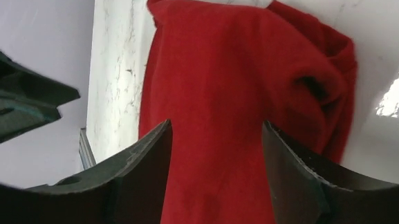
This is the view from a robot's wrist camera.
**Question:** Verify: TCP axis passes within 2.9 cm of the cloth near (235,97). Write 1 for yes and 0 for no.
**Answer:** 1

